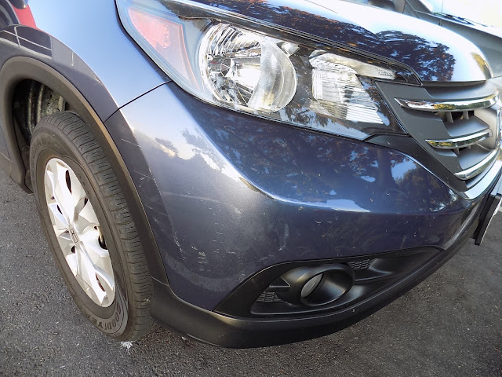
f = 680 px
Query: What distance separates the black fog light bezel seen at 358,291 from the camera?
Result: 1.60 meters
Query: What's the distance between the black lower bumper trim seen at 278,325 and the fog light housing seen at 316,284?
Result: 0.13 meters
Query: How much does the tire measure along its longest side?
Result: 0.58 meters
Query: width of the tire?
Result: 0.21 meters
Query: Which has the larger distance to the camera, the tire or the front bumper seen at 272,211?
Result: the tire
